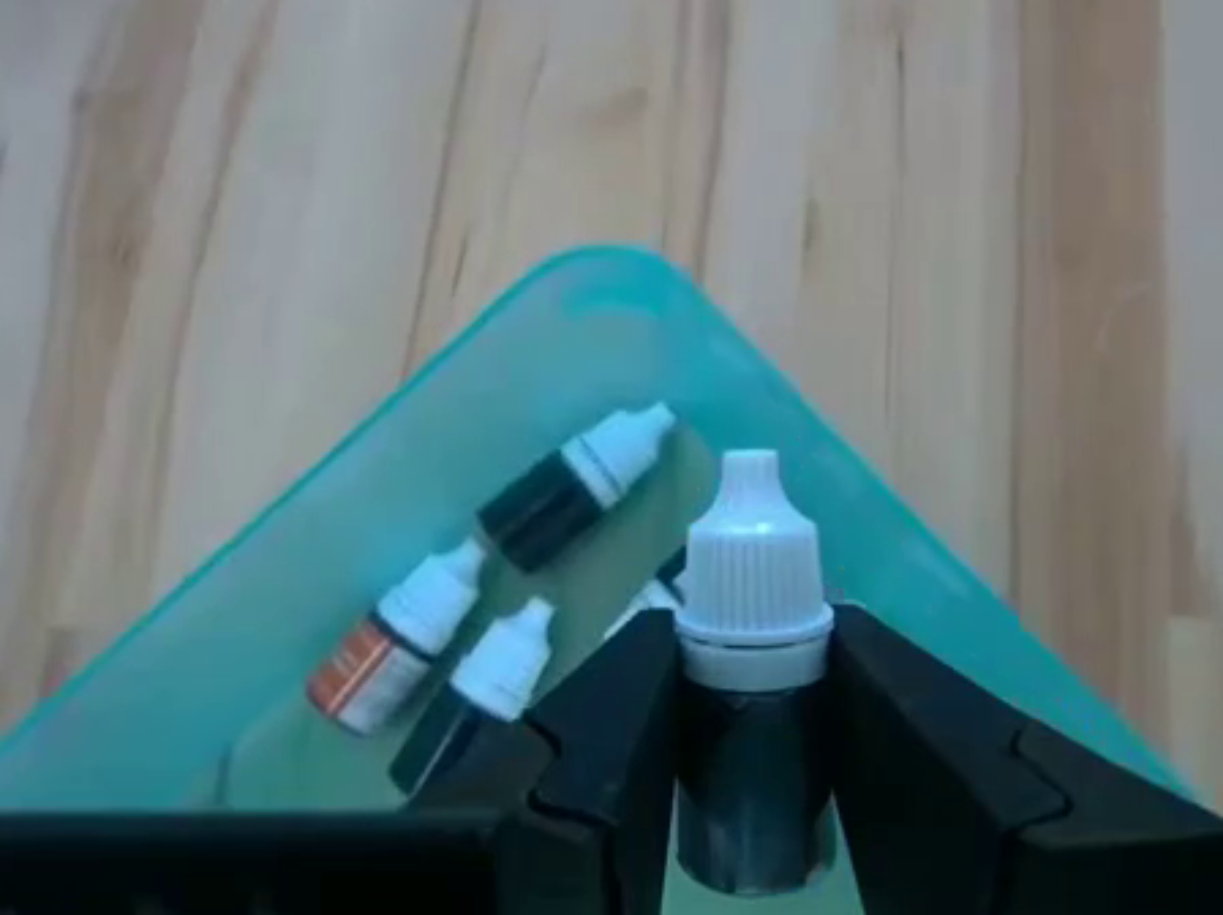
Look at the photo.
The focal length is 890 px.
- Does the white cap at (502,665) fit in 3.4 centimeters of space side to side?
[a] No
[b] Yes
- b
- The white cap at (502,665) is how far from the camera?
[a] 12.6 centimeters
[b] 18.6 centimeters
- b
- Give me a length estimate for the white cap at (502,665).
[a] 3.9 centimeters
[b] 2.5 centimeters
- b
